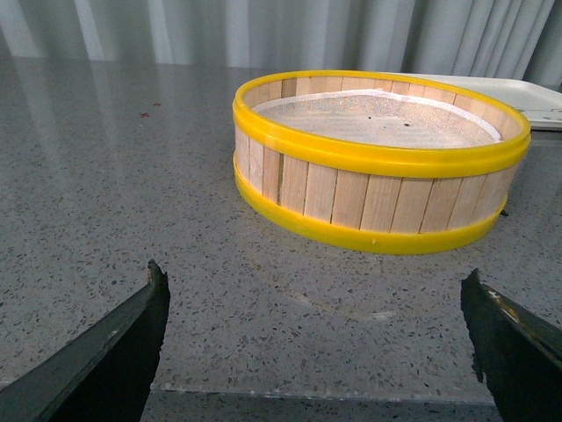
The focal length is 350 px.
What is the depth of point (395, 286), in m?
0.193
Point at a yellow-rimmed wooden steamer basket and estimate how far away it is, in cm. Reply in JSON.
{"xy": [346, 193], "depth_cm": 19.9}
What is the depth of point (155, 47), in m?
0.695
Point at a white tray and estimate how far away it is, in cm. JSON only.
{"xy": [539, 103], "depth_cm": 58.0}
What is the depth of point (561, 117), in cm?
47.5
